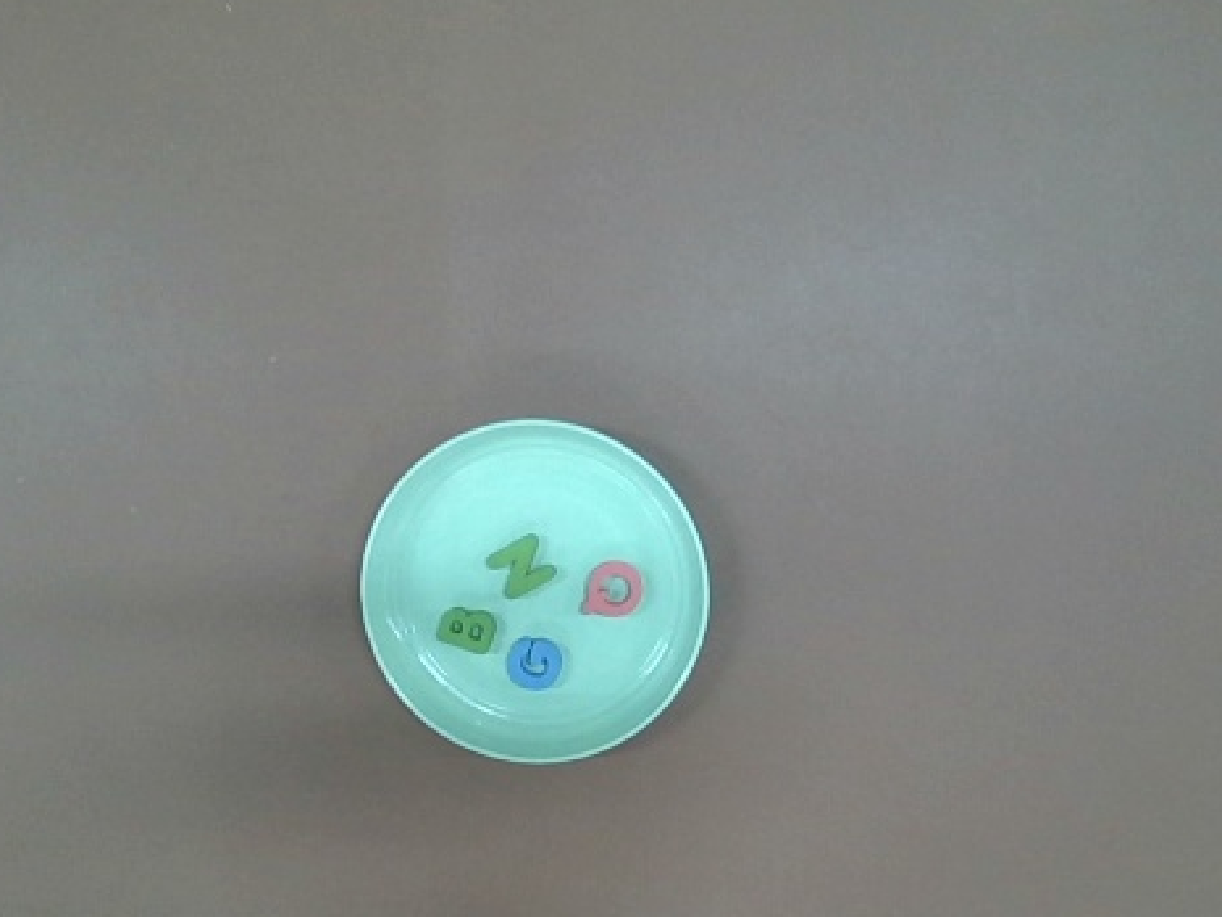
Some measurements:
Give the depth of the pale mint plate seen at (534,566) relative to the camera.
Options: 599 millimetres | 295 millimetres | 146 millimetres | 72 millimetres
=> 599 millimetres
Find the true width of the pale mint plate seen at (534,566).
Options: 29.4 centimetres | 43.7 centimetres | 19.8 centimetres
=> 19.8 centimetres
